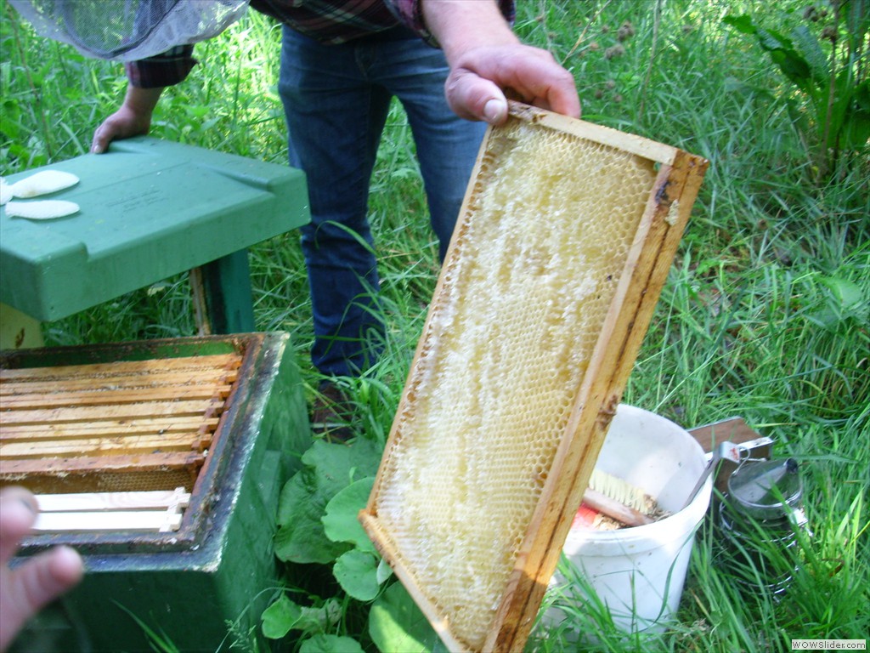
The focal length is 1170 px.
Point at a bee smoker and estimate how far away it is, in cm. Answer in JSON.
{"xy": [762, 520], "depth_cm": 143.6}
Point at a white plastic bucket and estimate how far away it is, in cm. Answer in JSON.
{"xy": [654, 546], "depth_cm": 132.7}
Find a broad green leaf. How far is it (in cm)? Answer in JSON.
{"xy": [317, 497], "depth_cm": 142.1}
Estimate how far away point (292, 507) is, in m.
1.403
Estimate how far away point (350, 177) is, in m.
1.846
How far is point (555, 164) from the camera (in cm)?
119.1
